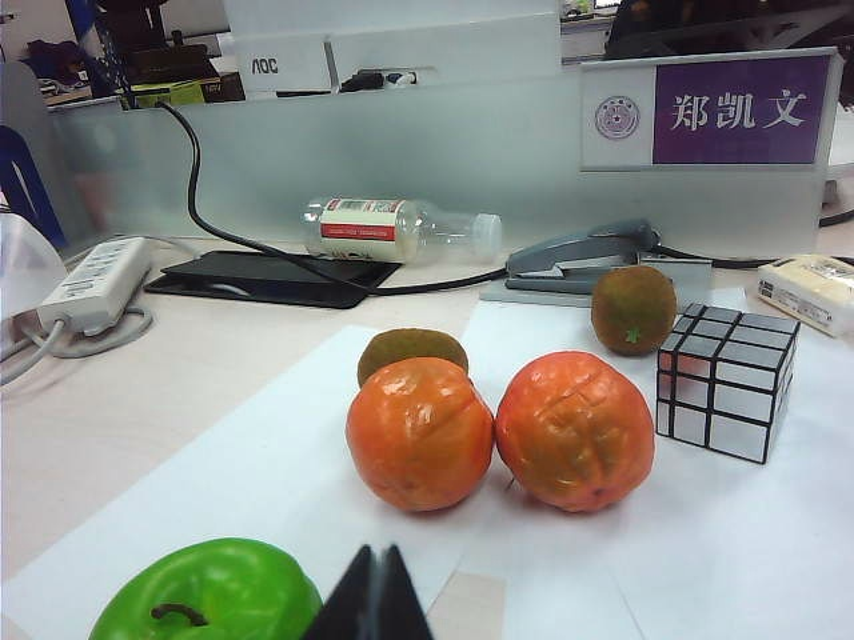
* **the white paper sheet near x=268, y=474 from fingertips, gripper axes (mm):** 94 left; 187 down; 196 forward
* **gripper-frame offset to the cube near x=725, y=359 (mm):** 151 right; 96 down; 191 forward
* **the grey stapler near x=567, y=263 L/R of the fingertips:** right
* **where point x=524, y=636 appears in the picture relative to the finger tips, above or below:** below
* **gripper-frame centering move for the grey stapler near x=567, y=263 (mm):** 112 right; 144 down
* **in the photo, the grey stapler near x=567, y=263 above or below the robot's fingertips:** above
